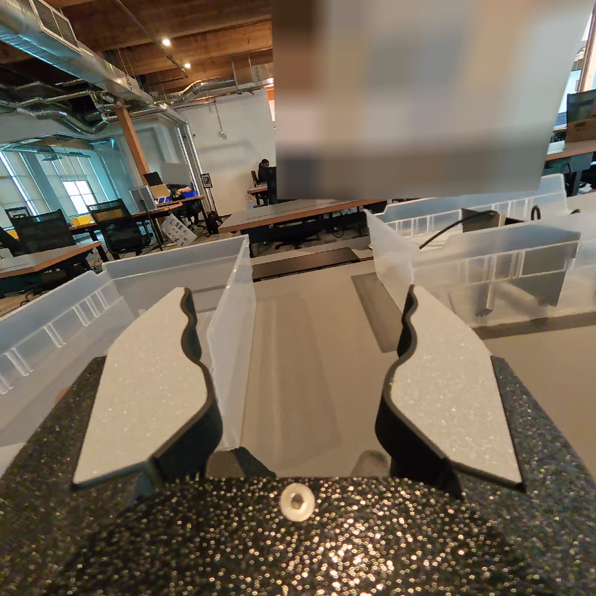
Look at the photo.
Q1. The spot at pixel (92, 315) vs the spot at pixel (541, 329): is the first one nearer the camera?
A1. Nope

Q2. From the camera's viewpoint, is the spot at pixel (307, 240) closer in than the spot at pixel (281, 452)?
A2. Nope

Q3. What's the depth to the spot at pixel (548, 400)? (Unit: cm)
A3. 19.6 cm

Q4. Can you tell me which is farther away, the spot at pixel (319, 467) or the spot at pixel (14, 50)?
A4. The spot at pixel (14, 50)

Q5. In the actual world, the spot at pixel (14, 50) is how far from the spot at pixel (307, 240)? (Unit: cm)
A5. 523.0 cm

